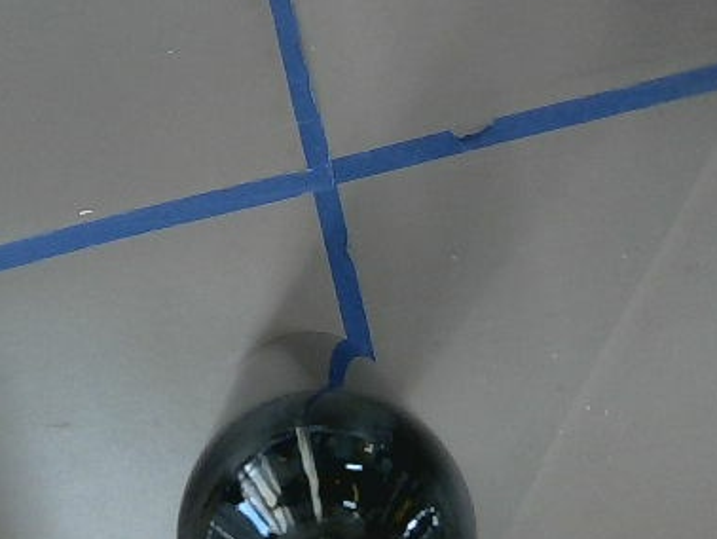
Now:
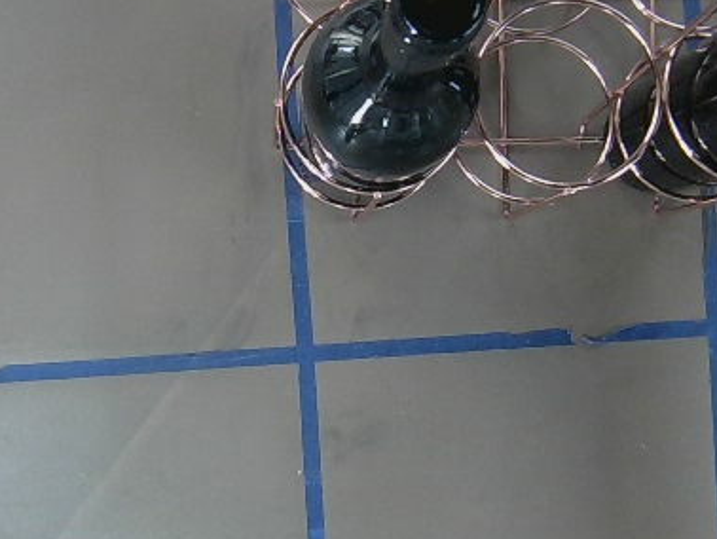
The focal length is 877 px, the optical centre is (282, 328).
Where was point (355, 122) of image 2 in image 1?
out of view
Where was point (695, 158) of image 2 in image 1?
out of view
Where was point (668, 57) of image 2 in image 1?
out of view
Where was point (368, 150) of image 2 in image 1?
out of view
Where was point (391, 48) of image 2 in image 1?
out of view
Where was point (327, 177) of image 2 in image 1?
out of view
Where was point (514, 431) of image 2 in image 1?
out of view
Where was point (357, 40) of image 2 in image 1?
out of view
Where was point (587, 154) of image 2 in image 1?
out of view
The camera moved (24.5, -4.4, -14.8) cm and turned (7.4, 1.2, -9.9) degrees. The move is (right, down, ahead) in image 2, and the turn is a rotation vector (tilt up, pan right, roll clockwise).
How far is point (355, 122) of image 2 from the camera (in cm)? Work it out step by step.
Match in image 1: out of view, so can't triangulate
Estimated depth ~ 33.5 cm
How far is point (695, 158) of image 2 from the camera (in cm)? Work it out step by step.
Match in image 1: out of view, so can't triangulate
Estimated depth ~ 39.3 cm
